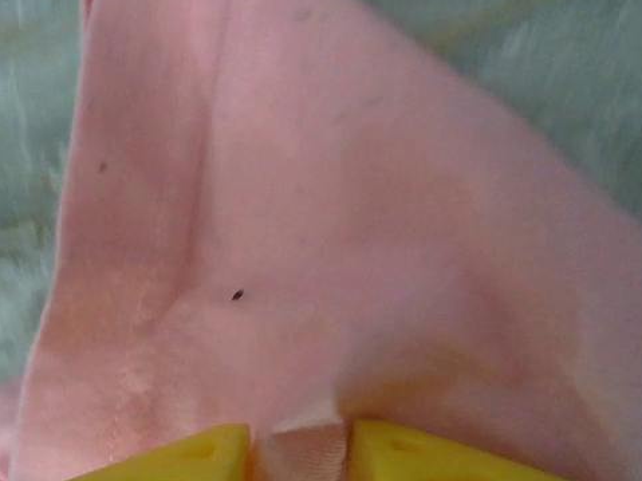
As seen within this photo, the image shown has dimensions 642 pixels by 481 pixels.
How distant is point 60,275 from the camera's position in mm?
112

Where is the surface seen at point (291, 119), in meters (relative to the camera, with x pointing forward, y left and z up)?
(0.093, 0.005, 0.021)

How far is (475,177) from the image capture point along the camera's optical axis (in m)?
0.082

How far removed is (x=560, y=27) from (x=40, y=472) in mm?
137

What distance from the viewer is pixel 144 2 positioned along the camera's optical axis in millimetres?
103

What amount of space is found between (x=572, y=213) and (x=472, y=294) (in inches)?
0.74

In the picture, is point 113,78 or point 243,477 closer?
point 243,477

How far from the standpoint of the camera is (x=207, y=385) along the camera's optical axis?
4.08 inches

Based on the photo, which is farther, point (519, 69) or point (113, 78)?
point (113, 78)

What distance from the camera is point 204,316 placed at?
10.4 centimetres

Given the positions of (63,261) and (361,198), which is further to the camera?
(63,261)

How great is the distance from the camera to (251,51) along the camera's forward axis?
0.315 feet

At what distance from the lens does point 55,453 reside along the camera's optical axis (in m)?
0.116

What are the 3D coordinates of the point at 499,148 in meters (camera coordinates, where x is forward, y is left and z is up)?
(0.081, -0.027, 0.014)

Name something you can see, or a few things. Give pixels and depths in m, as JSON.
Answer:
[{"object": "pink cloth", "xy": [271, 260], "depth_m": 0.096}]

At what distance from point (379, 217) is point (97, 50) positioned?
0.068m

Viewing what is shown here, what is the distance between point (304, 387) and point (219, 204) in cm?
3.8

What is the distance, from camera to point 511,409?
0.269ft
